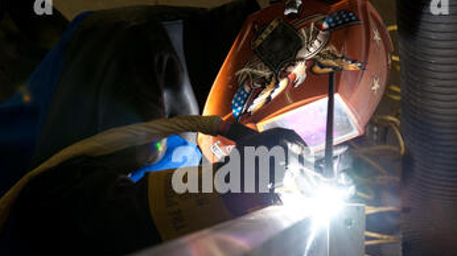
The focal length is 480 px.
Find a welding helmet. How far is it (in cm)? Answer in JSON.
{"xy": [303, 69], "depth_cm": 64.3}
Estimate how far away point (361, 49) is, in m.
0.641
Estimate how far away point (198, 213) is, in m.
0.437
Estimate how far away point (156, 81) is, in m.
0.598
